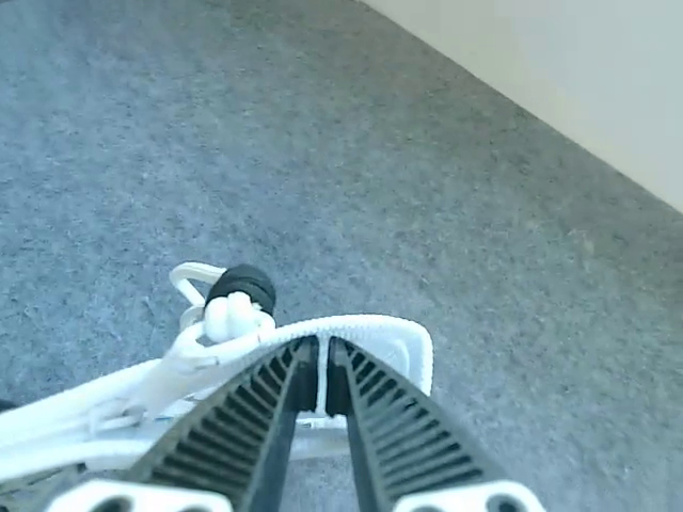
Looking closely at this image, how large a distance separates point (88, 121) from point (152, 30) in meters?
0.110

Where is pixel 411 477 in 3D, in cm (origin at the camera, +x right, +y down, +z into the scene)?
(1.0, 3.8, 8.3)

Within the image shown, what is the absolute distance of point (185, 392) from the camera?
134 millimetres

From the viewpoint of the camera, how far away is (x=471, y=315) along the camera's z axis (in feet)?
1.066

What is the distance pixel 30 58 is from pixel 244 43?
178mm

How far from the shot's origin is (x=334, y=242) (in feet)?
1.124

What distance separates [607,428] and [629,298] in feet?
0.312

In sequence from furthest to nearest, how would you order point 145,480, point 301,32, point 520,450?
1. point 301,32
2. point 520,450
3. point 145,480

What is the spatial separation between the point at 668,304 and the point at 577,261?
0.220ft

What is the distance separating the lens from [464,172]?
37.9 cm

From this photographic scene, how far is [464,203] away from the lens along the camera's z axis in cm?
36.6

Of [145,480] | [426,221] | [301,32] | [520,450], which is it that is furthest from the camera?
[301,32]

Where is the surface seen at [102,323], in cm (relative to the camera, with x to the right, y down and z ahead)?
(-15.9, 4.2, 30.5)

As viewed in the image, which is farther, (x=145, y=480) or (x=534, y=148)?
(x=534, y=148)

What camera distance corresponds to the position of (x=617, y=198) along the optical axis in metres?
0.379

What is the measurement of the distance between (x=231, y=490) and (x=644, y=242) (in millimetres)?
374

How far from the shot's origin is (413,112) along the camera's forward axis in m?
0.404

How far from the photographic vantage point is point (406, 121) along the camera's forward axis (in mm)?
399

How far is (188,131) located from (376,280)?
19.0 cm

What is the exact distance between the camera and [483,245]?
35.0cm

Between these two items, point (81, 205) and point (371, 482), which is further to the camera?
point (81, 205)

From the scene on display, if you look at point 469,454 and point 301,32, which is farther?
point 301,32

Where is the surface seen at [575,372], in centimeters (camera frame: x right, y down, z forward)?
(14.3, 7.5, 31.2)
